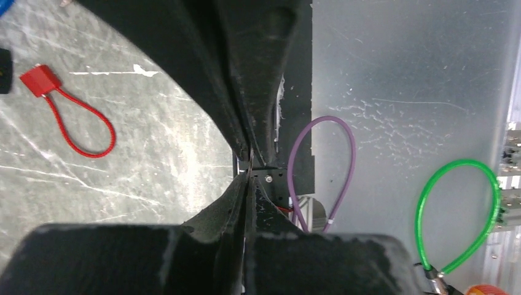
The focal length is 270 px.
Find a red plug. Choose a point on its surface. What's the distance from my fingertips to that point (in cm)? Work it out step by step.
Where the fingertips would meet: pixel (248, 180), depth ~ 14.9 cm
Red plug: pixel (40, 80), depth ~ 33.8 cm
Ahead = object depth - fingertip depth = 33.8 - 14.9 = 18.9 cm
Right of the fingertips ~ -27.6 cm
Down from the fingertips ~ -10.6 cm
Distance = sqrt(ahead**2 + right**2 + down**2) = sqrt(18.9**2 + (-27.6)**2 + (-10.6)**2) = 35.1 cm
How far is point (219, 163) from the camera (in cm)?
41.7
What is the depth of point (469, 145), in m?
0.487
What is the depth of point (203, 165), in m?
0.413
